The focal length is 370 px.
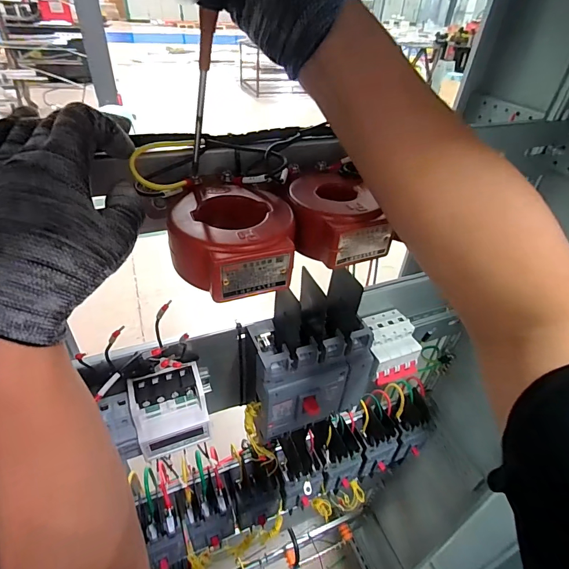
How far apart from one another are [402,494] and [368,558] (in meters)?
0.45

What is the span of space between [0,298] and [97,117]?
120mm

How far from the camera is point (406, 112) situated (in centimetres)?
20.9

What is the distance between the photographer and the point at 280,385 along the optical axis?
1.361 feet

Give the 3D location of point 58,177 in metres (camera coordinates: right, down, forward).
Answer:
(-0.125, -0.059, 0.204)

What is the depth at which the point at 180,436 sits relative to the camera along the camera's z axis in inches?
15.96

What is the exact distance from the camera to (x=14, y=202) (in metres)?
0.20

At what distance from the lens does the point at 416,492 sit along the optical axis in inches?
38.38

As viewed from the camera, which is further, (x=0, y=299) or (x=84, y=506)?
(x=84, y=506)

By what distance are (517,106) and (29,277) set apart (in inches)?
24.35

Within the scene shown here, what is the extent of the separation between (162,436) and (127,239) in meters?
0.26

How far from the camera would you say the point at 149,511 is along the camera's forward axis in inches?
22.41

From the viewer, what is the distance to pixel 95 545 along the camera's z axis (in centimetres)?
25.2

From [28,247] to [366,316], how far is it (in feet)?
1.38

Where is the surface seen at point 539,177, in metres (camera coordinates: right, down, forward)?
(0.348, -0.147, 0.503)

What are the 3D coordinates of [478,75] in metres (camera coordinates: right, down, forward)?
(0.293, -0.316, 0.558)

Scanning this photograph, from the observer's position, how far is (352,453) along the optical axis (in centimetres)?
68.0

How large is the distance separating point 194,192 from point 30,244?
118 mm

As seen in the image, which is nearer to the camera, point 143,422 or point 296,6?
point 296,6

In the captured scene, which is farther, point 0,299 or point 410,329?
point 410,329

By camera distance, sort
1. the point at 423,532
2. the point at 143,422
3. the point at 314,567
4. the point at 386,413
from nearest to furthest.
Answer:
1. the point at 143,422
2. the point at 386,413
3. the point at 423,532
4. the point at 314,567

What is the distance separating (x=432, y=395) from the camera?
0.82 metres

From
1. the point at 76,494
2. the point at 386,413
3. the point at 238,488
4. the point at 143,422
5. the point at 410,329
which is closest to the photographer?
the point at 76,494
